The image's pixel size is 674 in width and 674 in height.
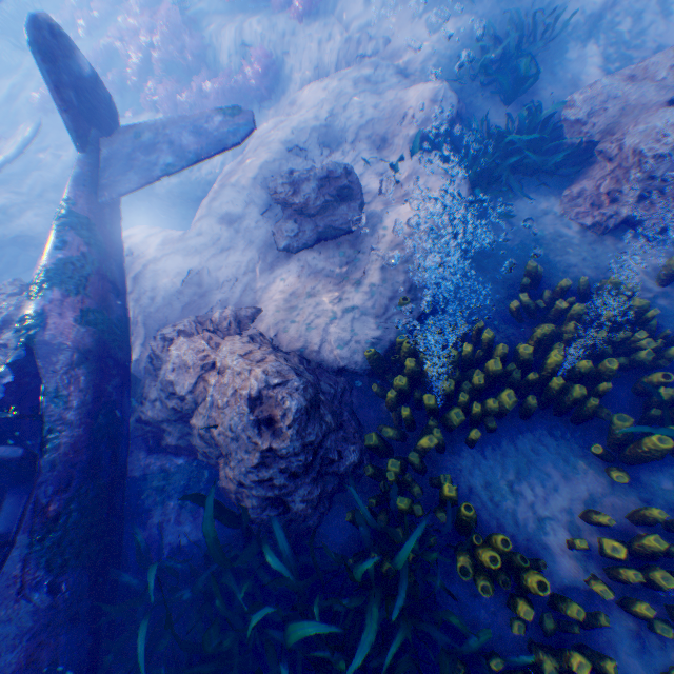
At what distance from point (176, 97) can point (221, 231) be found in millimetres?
9523

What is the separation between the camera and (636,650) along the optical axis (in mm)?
2775

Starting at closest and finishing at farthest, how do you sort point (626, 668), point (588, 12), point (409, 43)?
point (626, 668)
point (588, 12)
point (409, 43)

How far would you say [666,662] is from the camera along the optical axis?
8.87 ft

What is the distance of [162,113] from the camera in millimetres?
11641

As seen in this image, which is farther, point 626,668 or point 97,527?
point 97,527

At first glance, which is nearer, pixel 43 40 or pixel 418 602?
pixel 418 602

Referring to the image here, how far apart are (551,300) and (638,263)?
1434 mm

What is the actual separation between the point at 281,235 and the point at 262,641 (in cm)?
490

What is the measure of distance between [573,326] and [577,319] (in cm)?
10

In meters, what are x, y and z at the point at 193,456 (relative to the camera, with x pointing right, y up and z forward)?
(-1.90, -1.58, 4.46)

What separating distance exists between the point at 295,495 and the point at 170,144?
17.8 ft

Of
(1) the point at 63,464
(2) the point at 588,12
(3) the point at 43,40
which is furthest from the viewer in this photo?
(2) the point at 588,12

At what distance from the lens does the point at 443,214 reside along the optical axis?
4.59m

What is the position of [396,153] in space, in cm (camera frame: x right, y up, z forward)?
(119, 369, 676)

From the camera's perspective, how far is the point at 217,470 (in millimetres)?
4305

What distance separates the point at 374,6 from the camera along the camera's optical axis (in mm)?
8805

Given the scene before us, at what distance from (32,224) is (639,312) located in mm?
15262

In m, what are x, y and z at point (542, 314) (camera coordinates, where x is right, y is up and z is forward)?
(2.79, 0.31, 4.56)

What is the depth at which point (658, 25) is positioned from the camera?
6.29 meters

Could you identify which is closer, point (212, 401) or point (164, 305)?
point (212, 401)

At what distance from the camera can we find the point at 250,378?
326cm

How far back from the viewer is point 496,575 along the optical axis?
2.97 m
